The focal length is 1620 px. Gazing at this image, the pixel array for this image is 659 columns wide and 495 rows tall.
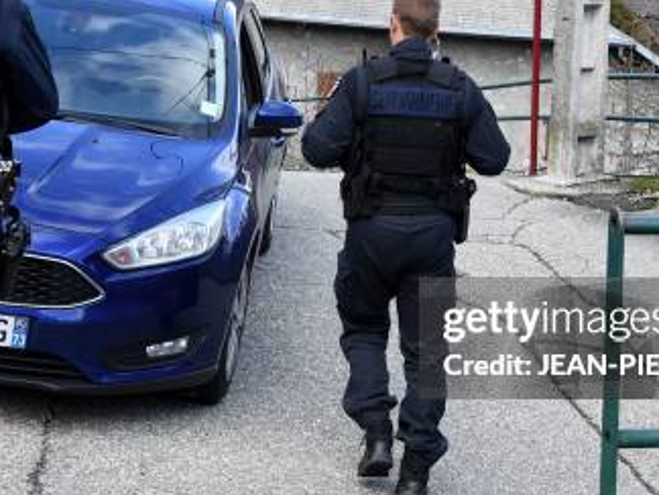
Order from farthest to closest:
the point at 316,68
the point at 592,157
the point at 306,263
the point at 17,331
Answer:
1. the point at 316,68
2. the point at 592,157
3. the point at 306,263
4. the point at 17,331

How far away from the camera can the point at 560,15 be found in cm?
1406

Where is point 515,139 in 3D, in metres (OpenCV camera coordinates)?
(3.88, -2.25, 33.82)

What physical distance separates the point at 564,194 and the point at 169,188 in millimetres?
7623

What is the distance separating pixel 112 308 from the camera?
6182 mm

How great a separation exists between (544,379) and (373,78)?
216 centimetres

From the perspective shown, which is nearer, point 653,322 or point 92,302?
point 653,322

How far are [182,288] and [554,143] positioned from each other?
8395 millimetres

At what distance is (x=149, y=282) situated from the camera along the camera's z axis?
246 inches

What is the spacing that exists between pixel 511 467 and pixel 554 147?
8.14 metres

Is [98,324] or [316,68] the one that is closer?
[98,324]

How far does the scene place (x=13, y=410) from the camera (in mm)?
6482

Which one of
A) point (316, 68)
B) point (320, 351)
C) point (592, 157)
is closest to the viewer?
point (320, 351)

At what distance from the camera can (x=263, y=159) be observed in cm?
835

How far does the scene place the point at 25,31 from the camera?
4.55 metres

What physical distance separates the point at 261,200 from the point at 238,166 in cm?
105

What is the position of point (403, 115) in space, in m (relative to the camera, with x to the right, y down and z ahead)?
(0.26, -0.46, 5.64)

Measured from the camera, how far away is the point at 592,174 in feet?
47.0

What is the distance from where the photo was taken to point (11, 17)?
14.7 feet

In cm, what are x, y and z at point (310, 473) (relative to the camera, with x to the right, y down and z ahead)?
(-7, 84, 607)

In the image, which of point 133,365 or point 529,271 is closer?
point 133,365

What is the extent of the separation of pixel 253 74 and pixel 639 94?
48.4ft

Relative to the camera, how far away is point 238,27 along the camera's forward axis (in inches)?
323
